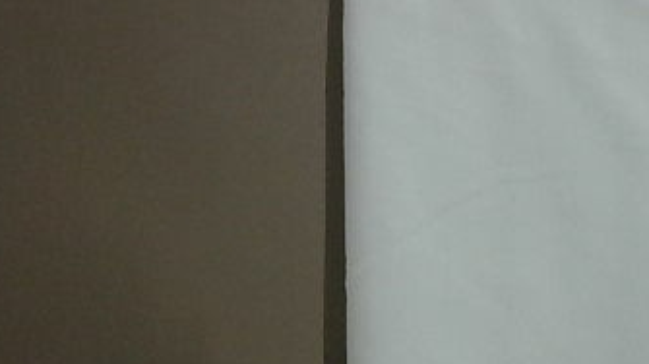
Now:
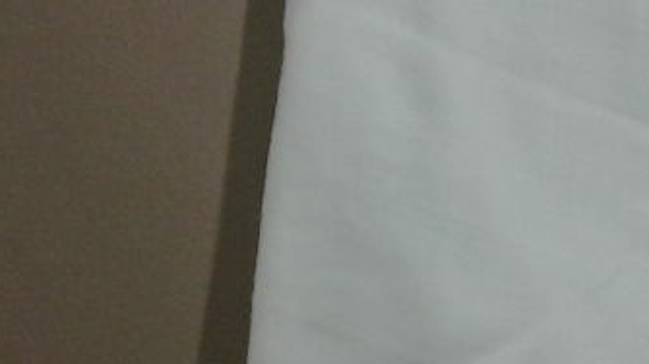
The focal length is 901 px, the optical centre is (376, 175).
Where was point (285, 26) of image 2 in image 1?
out of view
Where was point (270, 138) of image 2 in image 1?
out of view
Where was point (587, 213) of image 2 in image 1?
out of view
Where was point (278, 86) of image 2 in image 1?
out of view
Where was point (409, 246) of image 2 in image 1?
out of view
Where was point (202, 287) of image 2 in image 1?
out of view
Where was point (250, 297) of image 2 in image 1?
out of view
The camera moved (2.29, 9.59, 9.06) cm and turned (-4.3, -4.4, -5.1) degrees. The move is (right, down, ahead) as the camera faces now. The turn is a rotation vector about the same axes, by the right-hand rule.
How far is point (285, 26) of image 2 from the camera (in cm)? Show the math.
Same point in image 1: out of view, so can't triangulate
Estimated depth ≈ 16.7 cm
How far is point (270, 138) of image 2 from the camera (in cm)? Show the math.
Same point in image 1: out of view, so can't triangulate
Estimated depth ≈ 16.3 cm
